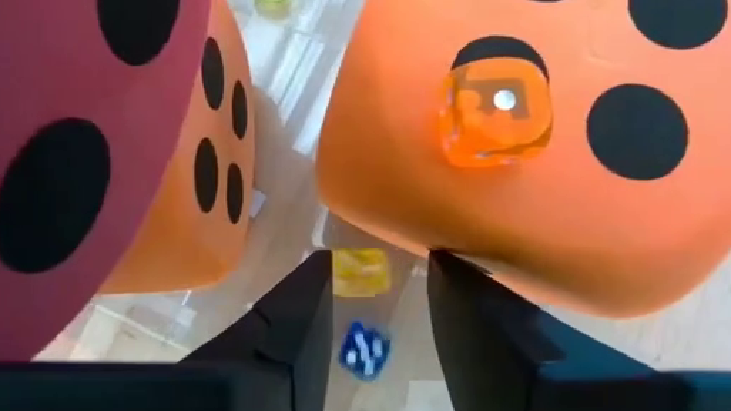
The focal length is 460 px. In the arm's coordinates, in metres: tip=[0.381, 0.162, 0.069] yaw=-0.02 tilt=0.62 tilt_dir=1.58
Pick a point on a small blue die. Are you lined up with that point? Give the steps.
Small blue die: pixel (365, 344)
Going straight down, the gripper lands at: (364, 289)
Gap right in the picture ~ -0.001 m
Gap up in the picture ~ -0.021 m
Picture right, in the arm's axes = (cos(yaw), sin(yaw)) = (cos(-0.02), sin(-0.02)) = (1.000, -0.020)
Picture up, in the arm's axes = (-sin(yaw), cos(yaw)) = (0.020, 1.000)
Move = gap right * picture right + gap up * picture up = -0.001 * (1.000, -0.020) + (-0.021) * (0.020, 1.000) = (-0.001, -0.021) m
Target = tip + move = (0.381, 0.162) + (-0.001, -0.021) = (0.380, 0.141) m
Length of the move = sqrt((-0.001)**2 + (-0.021)**2) = 0.021 m
Lined up (within 0.02 m)? 0.021 >= 0.02, so no
